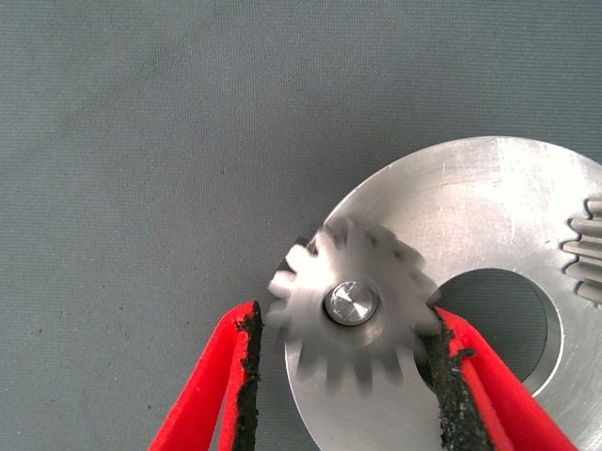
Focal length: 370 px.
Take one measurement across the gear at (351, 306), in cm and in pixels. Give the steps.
True size ≈ 4.6 cm
Edge pixels: (302, 372), (400, 242)
Size in the image = √((400 - 302)² + (372 - 242)²) = 163 px
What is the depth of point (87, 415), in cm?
13.3
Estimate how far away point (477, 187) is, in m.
0.11
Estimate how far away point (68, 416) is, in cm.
13.3
